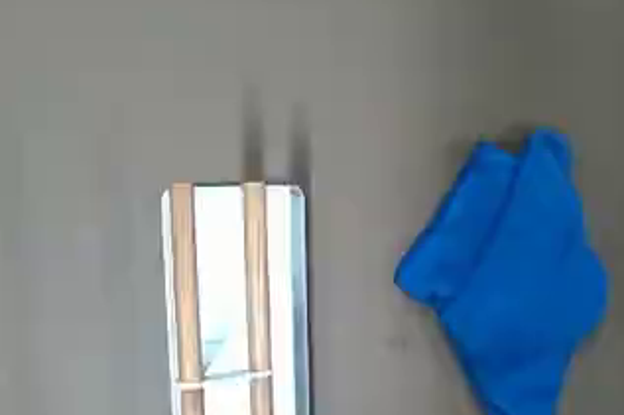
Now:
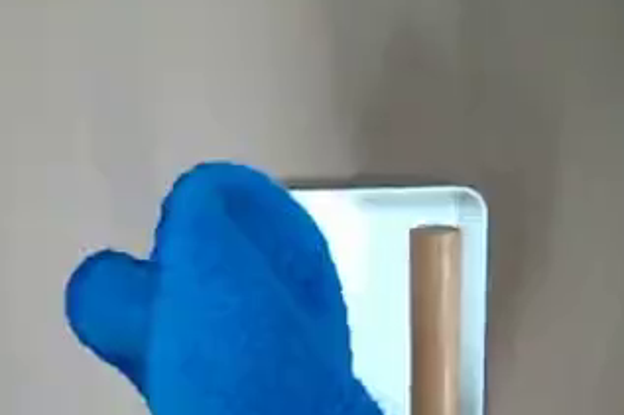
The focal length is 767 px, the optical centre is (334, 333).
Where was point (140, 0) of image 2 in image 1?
[123, 86]
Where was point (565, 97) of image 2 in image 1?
[346, 139]
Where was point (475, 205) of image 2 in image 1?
[300, 195]
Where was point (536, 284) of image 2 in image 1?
[337, 241]
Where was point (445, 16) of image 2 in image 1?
[282, 97]
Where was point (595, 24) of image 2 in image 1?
[359, 102]
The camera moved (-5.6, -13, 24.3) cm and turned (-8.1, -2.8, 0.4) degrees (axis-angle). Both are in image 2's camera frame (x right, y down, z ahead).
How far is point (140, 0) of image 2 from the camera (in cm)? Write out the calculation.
Match in image 1: (123, 86)
Lens distortion: small
Corrected for the turn = (123, 86) rotated by (8.1, 2.8, -0.4) degrees = (150, -35)
Parallax in y = -35 - 0 = -35 px
Pixels from centre = -35 - 333 = -368 px
Depth = (focal length * move down - pixels from centre * move ahead) / parallax = (767 * (-13) - (-368) * 24.3) / (-35) = (-9971 - (-8942.4)) / (-35) = -1028.6 / (-35) = 29.4 cm
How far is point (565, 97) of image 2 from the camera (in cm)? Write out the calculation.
Match in image 1: (346, 139)
Lens distortion: small
Corrected for the turn = (346, 139) rotated by (8.1, 2.8, -0.4) degrees = (383, 18)
Parallax in x = 383 - 565 = -182 px
Pixels from centre = 383 - 334 = 49 px
Depth = (focal length * move right - pixels from centre * move ahead) / parallax = (767 * (-5.6) - 49 * 24.3) / (-182) = (-4295.2 - 1190.7) / (-182) = -5485.9 / (-182) = 30.1 cm
